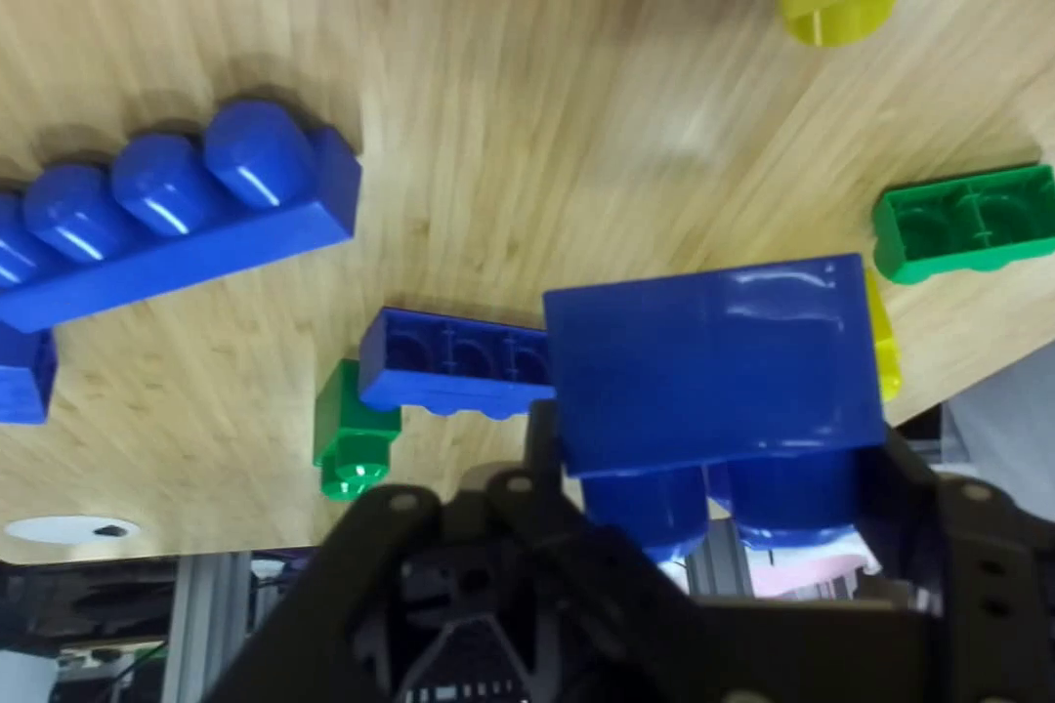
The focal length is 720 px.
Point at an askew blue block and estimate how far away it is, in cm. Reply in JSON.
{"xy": [450, 364], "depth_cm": 31.7}
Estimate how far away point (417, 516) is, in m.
0.110
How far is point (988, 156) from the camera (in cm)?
26.3
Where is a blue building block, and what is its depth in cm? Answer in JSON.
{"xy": [194, 213], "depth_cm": 19.8}
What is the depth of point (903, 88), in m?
0.224
